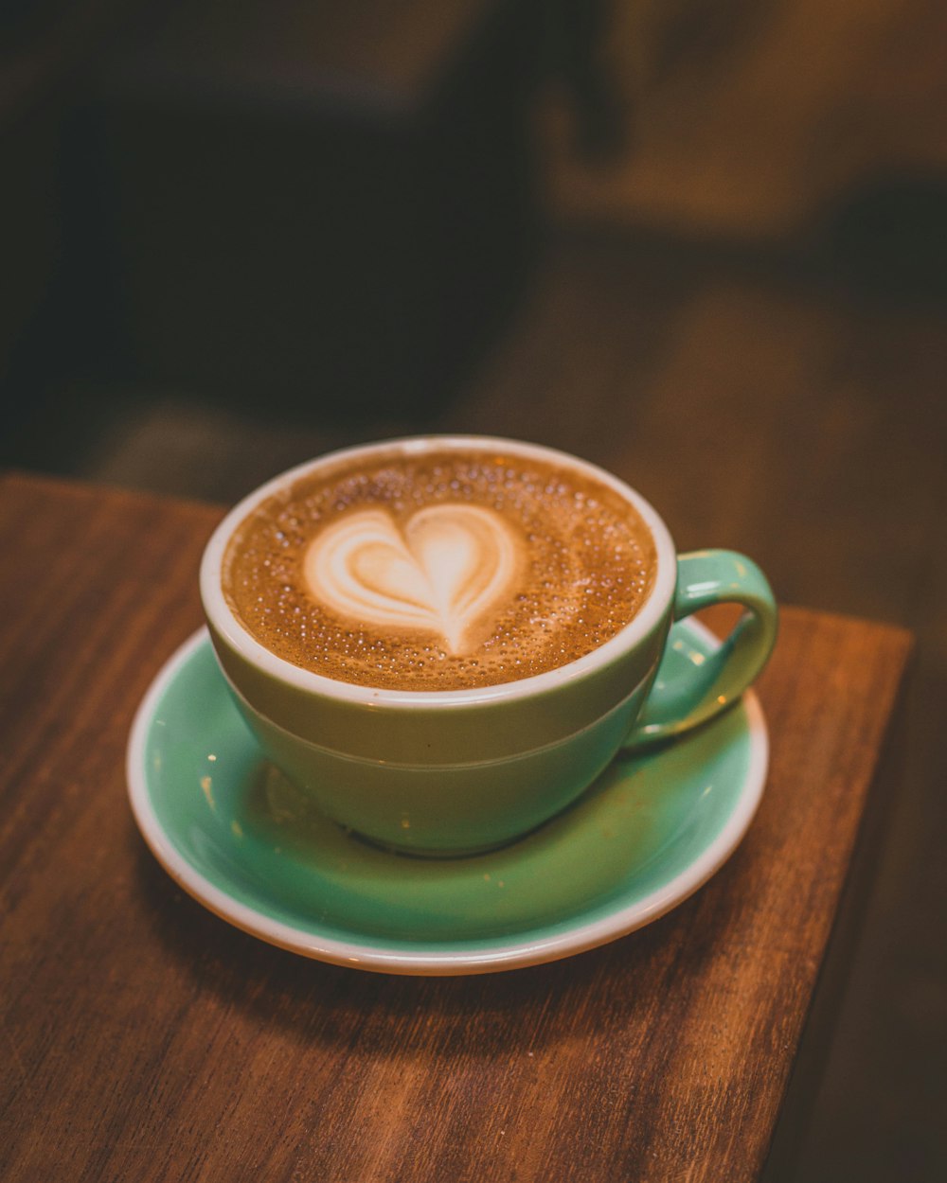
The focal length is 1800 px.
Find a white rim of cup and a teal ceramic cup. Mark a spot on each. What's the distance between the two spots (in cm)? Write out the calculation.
White rim of cup: pixel (435, 698), depth: about 36.8 cm
Teal ceramic cup: pixel (503, 725), depth: about 37.2 cm
Difference in the image plane: about 1.5 cm
Depth difference = 37.2 - 36.8 = 0.4 cm
Straight-line distance = sqrt(difference in the image plane^2 + depth difference^2) = sqrt(1.5^2 + 0.4^2) = 1.6 cm
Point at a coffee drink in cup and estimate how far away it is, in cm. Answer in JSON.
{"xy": [438, 568], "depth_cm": 42.1}
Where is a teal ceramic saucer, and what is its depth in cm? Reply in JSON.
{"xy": [426, 895], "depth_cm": 39.9}
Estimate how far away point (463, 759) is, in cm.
37.6
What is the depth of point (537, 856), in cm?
40.9
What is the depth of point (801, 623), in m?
0.49
